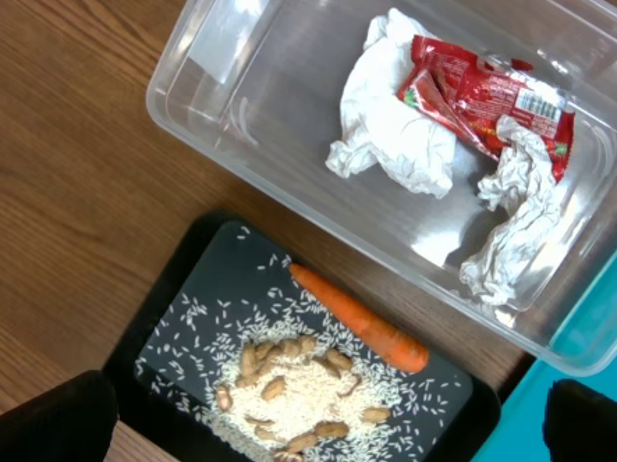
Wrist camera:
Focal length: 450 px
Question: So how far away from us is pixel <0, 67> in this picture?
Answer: 39.4cm

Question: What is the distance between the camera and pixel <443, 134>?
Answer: 32.9cm

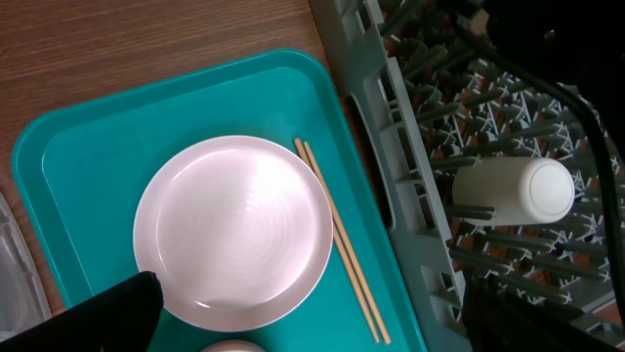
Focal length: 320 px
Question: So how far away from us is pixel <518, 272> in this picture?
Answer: 38.6cm

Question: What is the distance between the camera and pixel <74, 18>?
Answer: 29.9cm

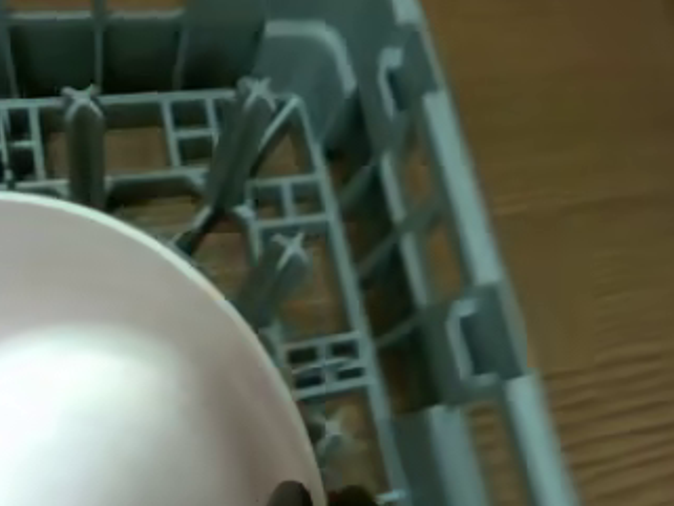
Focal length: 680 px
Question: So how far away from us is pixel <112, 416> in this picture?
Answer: 13.1cm

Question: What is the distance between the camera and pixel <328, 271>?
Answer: 29.6cm

